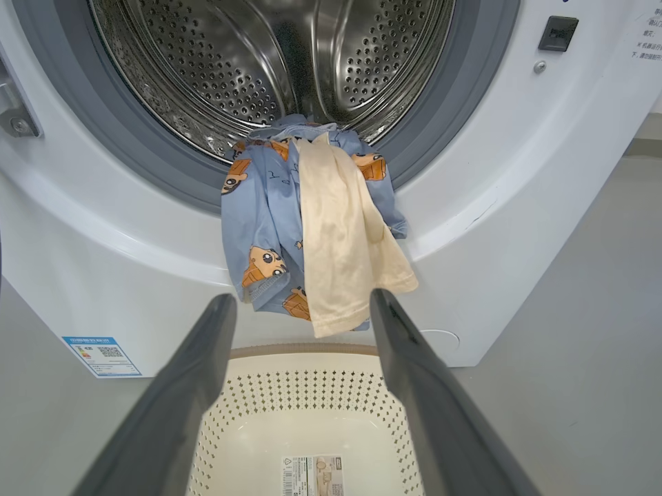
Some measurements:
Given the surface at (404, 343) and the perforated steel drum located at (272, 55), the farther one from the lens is the perforated steel drum located at (272, 55).
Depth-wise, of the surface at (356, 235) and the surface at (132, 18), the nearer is the surface at (356, 235).
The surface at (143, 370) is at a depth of 450 mm.
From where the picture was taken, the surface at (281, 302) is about 341 mm away.
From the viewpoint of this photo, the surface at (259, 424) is 444 mm away.
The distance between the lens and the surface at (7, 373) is 460 mm.
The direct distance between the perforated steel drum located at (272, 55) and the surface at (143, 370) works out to 496 mm.
